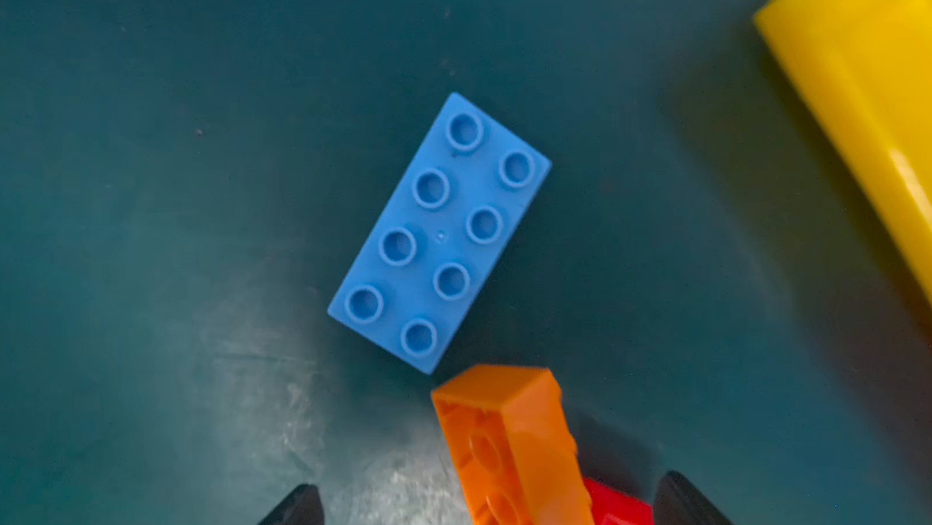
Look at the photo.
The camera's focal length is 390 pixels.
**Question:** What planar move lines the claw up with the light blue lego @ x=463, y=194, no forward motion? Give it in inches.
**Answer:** Left 0.1 inches, then up 2.2 inches

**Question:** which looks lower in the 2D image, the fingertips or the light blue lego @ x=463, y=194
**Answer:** The fingertips

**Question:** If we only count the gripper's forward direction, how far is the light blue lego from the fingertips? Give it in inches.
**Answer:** 1.7 inches

